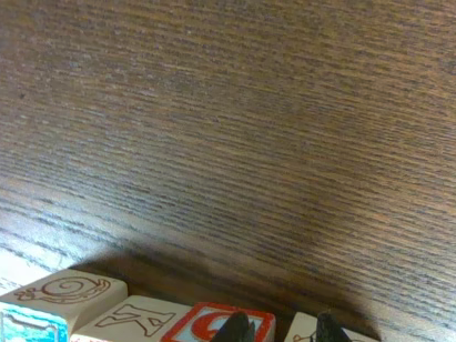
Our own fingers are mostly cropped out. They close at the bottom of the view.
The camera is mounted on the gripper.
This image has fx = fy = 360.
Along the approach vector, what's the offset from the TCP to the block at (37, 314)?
0.6 inches.
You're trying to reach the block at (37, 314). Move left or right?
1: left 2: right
1
